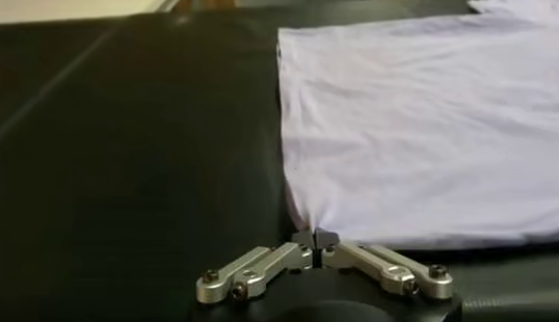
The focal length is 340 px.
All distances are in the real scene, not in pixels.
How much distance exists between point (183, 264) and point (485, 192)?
240 mm

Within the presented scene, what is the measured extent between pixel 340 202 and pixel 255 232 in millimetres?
71

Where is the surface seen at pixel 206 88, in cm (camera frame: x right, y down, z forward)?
(-9.1, -9.1, 43.3)

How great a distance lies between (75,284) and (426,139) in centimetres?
30.9

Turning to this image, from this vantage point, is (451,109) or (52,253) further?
(451,109)

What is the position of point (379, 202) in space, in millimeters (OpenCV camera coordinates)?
(79, 32, 264)

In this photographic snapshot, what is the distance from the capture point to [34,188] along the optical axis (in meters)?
0.330

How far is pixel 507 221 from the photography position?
23.8 centimetres

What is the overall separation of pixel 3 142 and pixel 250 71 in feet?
0.955

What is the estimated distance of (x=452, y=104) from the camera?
34.8cm

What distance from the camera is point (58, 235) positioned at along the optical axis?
287mm

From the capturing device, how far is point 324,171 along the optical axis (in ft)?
0.960

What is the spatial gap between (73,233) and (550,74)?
52.0 cm

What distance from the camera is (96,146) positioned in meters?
0.368

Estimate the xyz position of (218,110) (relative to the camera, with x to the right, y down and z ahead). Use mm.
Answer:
(-69, -58, 396)

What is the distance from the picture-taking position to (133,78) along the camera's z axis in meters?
0.472

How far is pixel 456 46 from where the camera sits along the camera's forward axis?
0.447 meters

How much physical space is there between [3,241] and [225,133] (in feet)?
0.673

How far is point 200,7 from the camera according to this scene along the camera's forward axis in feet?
3.788

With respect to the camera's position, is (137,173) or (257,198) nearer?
(257,198)

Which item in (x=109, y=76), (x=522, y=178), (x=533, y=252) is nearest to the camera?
(x=533, y=252)

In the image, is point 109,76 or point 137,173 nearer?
point 137,173

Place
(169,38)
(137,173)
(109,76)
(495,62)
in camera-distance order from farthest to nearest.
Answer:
(169,38)
(109,76)
(495,62)
(137,173)
